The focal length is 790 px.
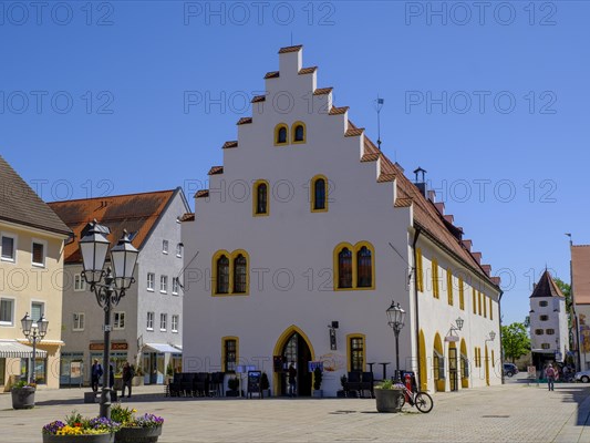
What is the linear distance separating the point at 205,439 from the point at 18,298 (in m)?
30.9

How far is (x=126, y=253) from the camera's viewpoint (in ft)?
46.8

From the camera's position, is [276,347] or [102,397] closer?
[102,397]

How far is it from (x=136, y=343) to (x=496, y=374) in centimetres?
2600

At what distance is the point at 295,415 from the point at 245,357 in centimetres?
1281

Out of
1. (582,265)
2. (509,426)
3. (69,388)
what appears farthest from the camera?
(582,265)

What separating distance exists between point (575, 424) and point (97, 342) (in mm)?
42074

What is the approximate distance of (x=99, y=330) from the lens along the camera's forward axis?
5598 centimetres

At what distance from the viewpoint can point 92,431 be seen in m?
12.2

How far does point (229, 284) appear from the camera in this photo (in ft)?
118

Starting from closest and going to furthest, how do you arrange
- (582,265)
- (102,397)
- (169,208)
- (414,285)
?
1. (102,397)
2. (414,285)
3. (169,208)
4. (582,265)

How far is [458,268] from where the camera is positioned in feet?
148

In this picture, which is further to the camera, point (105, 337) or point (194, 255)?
point (194, 255)

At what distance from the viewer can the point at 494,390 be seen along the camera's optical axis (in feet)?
139

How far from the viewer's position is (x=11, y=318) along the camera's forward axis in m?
43.9

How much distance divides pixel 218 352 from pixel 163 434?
60.5 ft

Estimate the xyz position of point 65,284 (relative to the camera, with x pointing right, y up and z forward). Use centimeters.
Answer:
(-1690, -461, 5797)

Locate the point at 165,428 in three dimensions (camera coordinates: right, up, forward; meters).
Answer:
(-3.10, -4.95, 18.85)

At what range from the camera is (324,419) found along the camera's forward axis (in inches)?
843

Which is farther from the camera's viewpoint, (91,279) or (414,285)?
(414,285)

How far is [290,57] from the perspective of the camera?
36156 millimetres

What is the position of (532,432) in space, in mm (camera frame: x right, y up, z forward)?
(5308, -4703, 17566)

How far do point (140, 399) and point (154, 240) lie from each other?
27.4m
